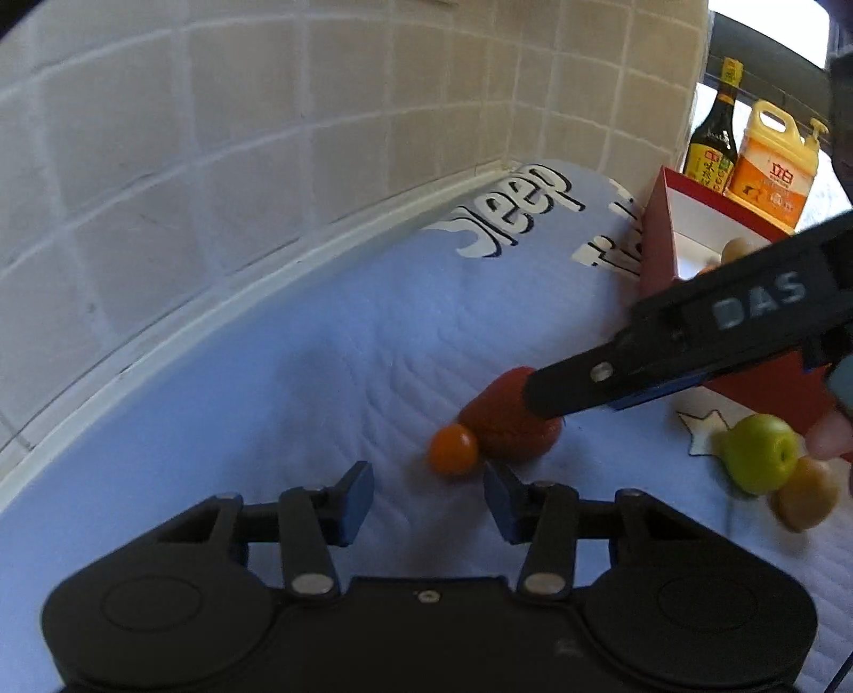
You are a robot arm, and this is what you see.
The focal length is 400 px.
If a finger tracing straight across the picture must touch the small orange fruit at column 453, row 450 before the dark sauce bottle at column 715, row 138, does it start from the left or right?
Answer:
Left
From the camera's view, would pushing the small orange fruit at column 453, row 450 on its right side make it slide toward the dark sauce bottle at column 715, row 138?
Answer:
No
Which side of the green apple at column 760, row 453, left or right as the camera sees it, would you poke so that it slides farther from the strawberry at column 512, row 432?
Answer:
Left
